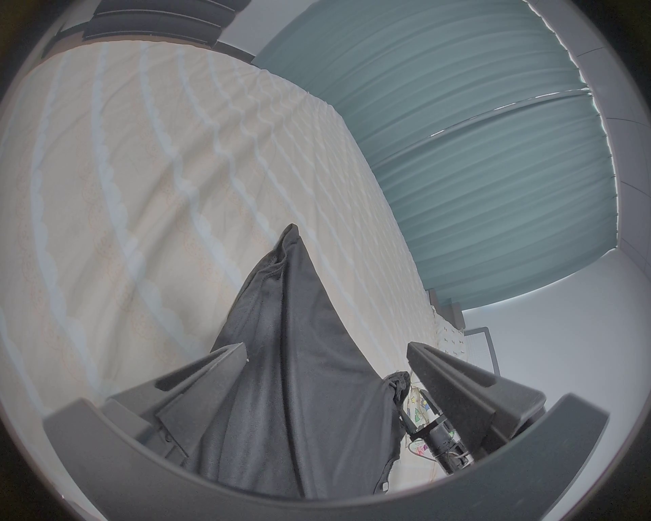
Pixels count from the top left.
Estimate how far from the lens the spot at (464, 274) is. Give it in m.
I'd estimate 1.390m.

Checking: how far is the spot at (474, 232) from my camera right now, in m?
Roughly 1.182m.

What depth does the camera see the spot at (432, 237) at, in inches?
Looks like 53.8in.

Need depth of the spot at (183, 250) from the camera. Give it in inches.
It's about 5.3in away.

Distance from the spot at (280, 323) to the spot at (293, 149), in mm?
Estimated: 351mm.

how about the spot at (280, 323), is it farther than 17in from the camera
no

